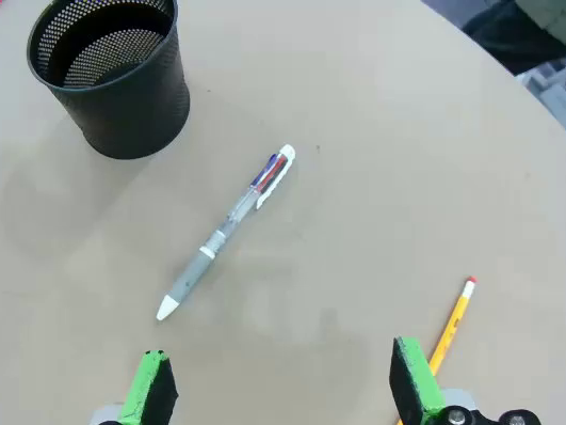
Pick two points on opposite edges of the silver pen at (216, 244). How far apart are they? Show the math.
Real size ~ 14.3 cm
Edge pixels: (158, 319), (293, 147)
Size in the image = sqrt((293 - 158)**2 + (319 - 147)**2) = 219 px
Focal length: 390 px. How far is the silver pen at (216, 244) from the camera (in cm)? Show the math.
Distance from the camera = focal length * real size / size in the image = 390 * 14.3 / 219 = 25.5 cm
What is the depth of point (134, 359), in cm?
23.3
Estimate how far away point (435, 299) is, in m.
0.27
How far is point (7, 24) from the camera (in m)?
0.23
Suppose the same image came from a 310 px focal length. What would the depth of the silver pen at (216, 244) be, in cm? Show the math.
Distance from the camera = focal length * real size / size in the image = 310 * 14.3 / 219 = 20.2 cm
